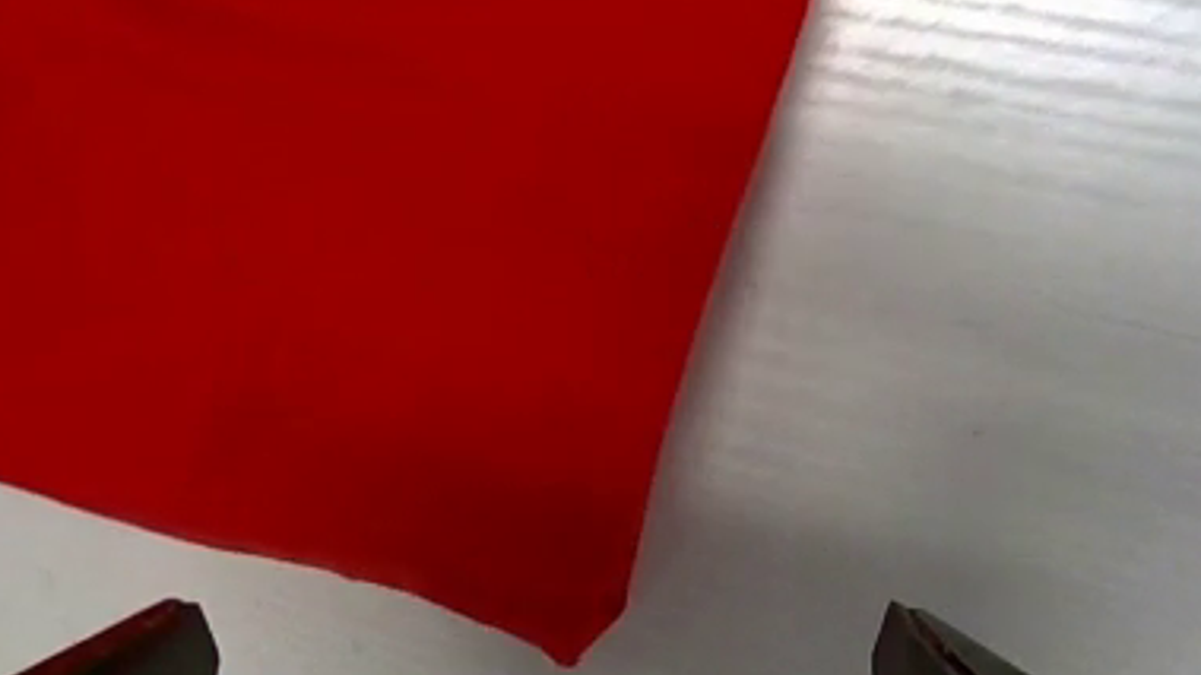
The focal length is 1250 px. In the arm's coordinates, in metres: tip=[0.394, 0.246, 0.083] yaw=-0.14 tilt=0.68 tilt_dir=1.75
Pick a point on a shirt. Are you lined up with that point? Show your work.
Shirt: pixel (213, 102)
Spot straight below the gripper: (643, 517)
Error right in the picture ≈ -0.070 m
Error up in the picture ≈ 0.066 m
Picture right, in the arm's axes = (cos(yaw), sin(yaw)) = (cos(-0.14), sin(-0.14)) = (0.990, -0.140)
Picture up, in the arm's axes = (-sin(yaw), cos(yaw)) = (0.140, 0.990)
Move = error right × picture right + error up × picture up = -0.070 × (0.990, -0.140) + 0.066 × (0.140, 0.990) = (-0.060, 0.075) m
New position = tip + move = (0.394, 0.246) + (-0.060, 0.075) = (0.334, 0.321) m
Length of the move = √((-0.060)² + 0.075²) = 0.096 m
Lined up (within 0.02 m)? 0.096 ≥ 0.02, so no
